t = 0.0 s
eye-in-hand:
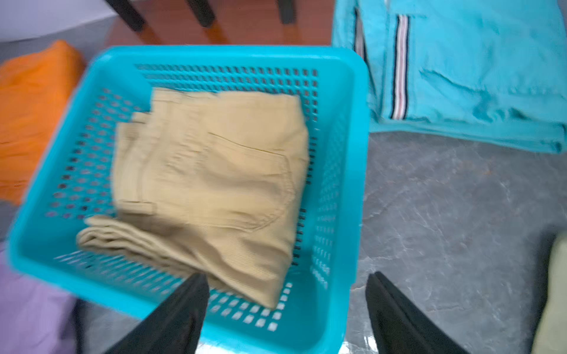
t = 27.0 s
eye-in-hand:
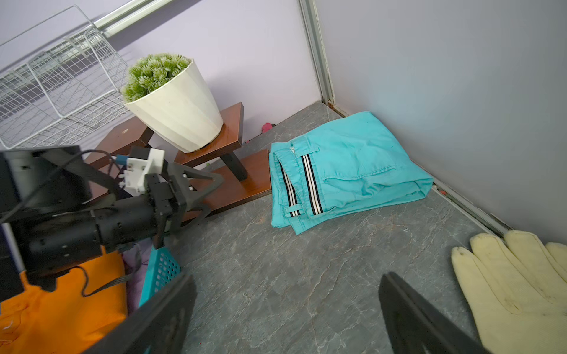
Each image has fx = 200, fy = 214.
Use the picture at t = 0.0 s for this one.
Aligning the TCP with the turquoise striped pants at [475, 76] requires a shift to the right.
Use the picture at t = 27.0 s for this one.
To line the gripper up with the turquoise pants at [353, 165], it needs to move 0.142 m right.
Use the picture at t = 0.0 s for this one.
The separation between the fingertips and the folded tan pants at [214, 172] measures 0.182 m.
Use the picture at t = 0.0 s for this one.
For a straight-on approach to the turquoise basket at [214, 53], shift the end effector 0.076 m left and 0.101 m up.
